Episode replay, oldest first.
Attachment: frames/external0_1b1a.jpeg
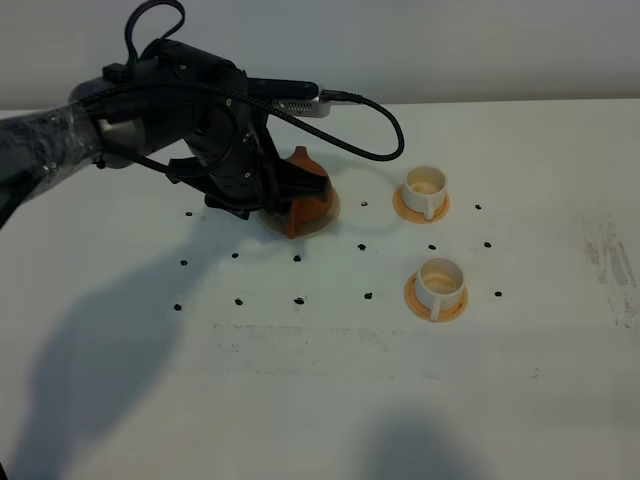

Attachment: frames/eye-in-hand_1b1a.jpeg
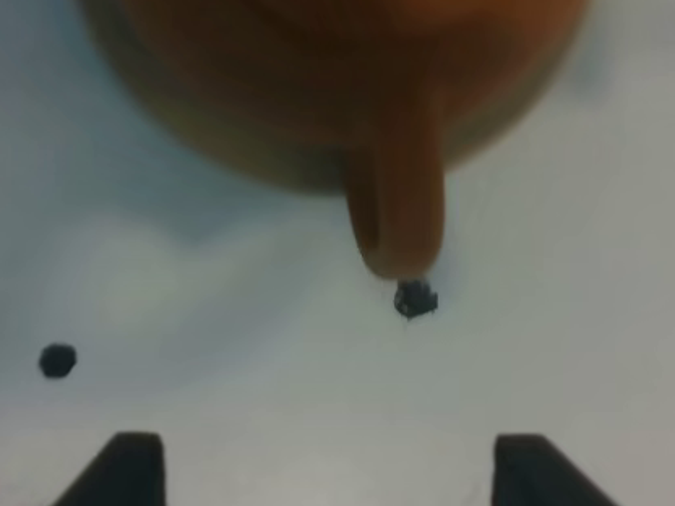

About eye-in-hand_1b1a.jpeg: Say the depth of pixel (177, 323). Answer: 210 mm
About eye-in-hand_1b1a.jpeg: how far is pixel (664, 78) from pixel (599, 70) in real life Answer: 14 mm
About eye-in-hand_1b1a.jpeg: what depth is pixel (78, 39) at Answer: 203 mm
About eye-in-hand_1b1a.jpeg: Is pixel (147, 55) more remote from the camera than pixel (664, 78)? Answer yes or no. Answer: no
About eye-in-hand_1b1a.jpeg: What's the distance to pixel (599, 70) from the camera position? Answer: 214 mm
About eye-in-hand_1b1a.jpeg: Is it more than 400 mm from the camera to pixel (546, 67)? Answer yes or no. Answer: no
